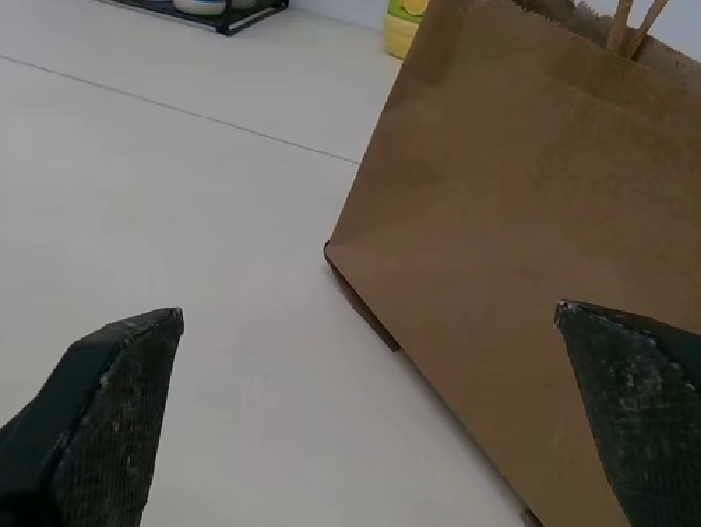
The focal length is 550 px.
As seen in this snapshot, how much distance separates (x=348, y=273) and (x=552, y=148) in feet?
0.36

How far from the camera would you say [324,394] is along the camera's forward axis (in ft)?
0.66

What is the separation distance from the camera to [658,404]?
75mm

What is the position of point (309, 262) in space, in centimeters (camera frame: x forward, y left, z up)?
(26.6, 2.0, 0.1)

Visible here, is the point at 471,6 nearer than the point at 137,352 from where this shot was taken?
No

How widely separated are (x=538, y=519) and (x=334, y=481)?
66 millimetres

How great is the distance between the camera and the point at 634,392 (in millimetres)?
81

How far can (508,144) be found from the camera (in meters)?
0.18

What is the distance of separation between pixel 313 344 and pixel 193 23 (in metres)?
0.48

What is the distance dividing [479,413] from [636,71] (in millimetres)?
113

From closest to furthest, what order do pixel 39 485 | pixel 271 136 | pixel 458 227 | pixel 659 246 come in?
pixel 39 485, pixel 659 246, pixel 458 227, pixel 271 136

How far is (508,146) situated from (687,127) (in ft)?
0.17

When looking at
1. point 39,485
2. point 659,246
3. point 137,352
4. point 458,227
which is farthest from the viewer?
point 458,227

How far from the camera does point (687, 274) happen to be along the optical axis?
0.14 meters

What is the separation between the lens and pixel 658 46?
0.489ft

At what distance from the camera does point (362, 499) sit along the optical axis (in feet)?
0.56

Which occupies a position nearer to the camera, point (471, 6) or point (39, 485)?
point (39, 485)

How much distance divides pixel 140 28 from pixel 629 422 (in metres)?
0.56

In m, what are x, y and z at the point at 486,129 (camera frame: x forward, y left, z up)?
(0.183, -0.044, 0.044)

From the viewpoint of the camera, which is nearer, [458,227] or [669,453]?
[669,453]

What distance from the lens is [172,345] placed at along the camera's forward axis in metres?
0.10

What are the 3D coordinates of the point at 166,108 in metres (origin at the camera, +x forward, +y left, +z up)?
(0.379, 0.128, 0.109)

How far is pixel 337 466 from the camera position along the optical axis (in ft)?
0.58
